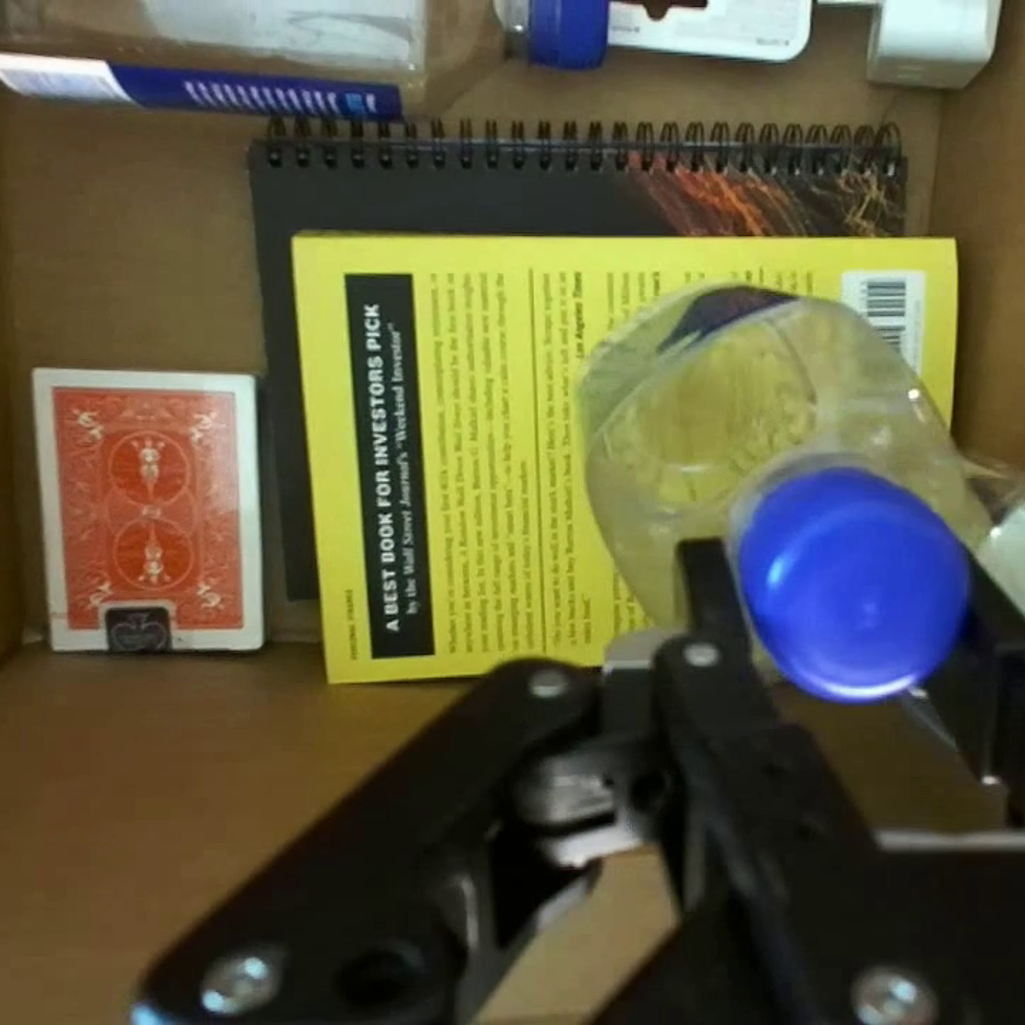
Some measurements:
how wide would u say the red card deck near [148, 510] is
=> about 6.6 cm
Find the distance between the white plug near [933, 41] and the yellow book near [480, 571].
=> about 21.2 cm
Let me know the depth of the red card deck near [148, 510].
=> about 33.4 cm
